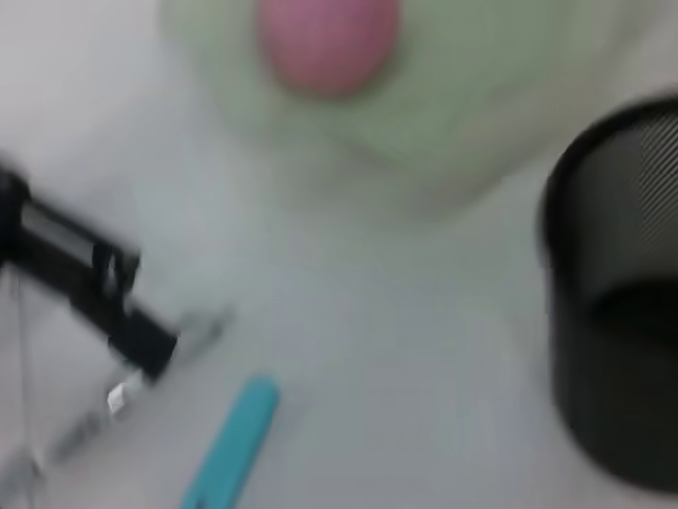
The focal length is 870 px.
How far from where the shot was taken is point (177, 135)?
1.394ft

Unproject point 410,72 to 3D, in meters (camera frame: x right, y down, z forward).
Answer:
(0.034, -0.086, 0.408)

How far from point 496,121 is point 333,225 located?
0.087 m

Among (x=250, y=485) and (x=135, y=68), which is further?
(x=135, y=68)

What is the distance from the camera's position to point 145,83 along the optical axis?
0.449m

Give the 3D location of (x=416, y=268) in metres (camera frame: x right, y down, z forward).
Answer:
(0.032, 0.006, 0.355)

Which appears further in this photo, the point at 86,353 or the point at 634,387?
the point at 86,353

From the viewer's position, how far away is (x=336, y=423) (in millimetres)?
328

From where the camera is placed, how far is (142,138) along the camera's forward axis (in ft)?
1.408

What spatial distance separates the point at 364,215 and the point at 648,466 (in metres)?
0.158

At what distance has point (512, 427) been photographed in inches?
12.25

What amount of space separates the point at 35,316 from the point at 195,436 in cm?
10.1

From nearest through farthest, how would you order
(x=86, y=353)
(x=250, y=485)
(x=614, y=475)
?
1. (x=614, y=475)
2. (x=250, y=485)
3. (x=86, y=353)

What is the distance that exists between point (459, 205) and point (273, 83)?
4.21 inches

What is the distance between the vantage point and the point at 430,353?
13.14 inches

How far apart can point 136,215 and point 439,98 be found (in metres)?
0.149

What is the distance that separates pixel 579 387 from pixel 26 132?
0.315 m

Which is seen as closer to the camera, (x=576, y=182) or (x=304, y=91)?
(x=576, y=182)

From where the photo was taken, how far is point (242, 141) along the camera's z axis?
0.414 m

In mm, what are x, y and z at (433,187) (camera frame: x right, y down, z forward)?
(41, -29, 374)

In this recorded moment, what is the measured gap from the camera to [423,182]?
0.376 meters

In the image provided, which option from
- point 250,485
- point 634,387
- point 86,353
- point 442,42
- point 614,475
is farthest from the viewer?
point 442,42

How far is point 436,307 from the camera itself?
1.128 feet
